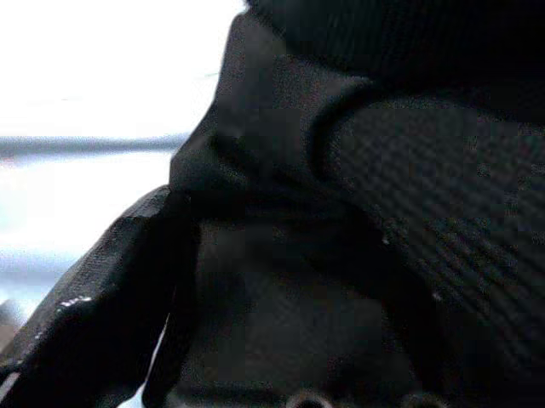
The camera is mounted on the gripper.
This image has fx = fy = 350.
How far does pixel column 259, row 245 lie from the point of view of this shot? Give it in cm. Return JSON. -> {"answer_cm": 9.0}
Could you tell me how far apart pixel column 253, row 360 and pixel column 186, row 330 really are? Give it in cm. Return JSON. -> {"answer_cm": 1.7}
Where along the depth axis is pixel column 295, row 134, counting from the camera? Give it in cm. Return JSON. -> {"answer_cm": 6.2}
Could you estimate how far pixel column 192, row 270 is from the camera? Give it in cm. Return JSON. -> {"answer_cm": 8.9}
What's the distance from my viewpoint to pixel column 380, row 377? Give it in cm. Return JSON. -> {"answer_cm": 7.3}
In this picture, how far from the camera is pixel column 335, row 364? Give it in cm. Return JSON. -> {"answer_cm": 7.5}
